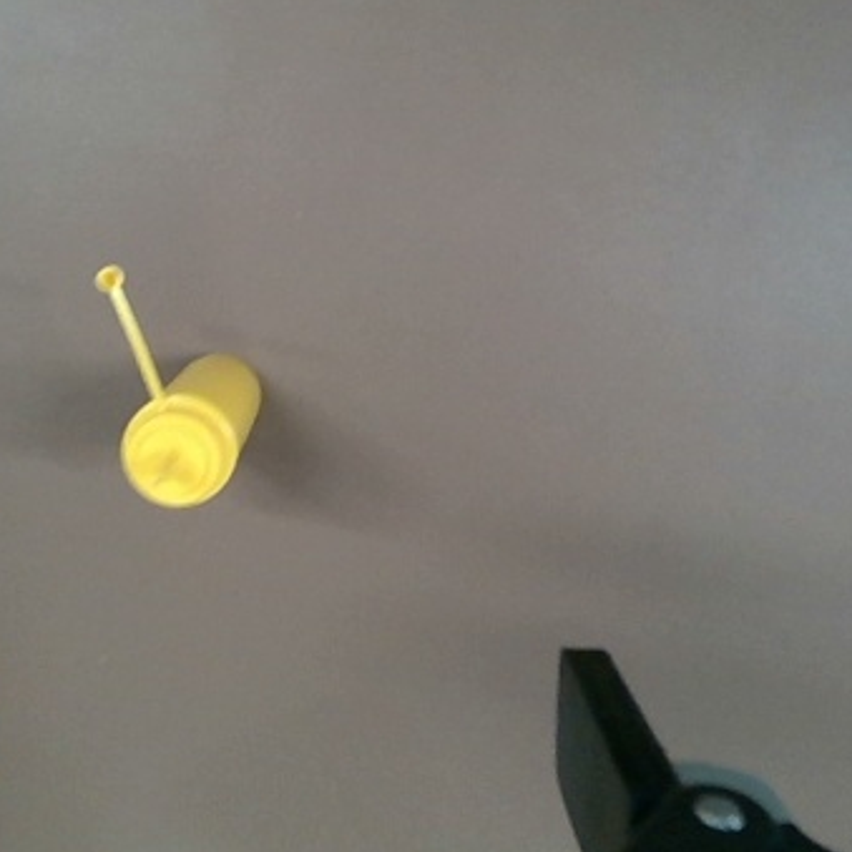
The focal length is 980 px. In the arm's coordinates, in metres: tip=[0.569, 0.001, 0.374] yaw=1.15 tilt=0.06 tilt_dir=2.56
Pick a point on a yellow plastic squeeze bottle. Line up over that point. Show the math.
Yellow plastic squeeze bottle: pixel (184, 436)
Spot straight below the gripper: (314, 383)
Error right in the picture: about -0.051 m
Error up in the picture: about -0.001 m
Picture right, in the arm's axes = (cos(yaw), sin(yaw)) = (cos(1.15), sin(1.15)) = (0.408, 0.913)
Picture up, in the arm's axes = (-sin(yaw), cos(yaw)) = (-0.913, 0.408)
Move = error right * picture right + error up * picture up = -0.051 * (0.408, 0.913) + (-0.001) * (-0.913, 0.408) = (-0.020, -0.047) m
Goal = tip + move = (0.569, 0.001) + (-0.020, -0.047) = (0.549, -0.046) m
Distance to move = sqrt((-0.020)^2 + (-0.047)^2) = 0.051 m
Lined up before moving (within 0.02 m)? 0.051 >= 0.02, so no
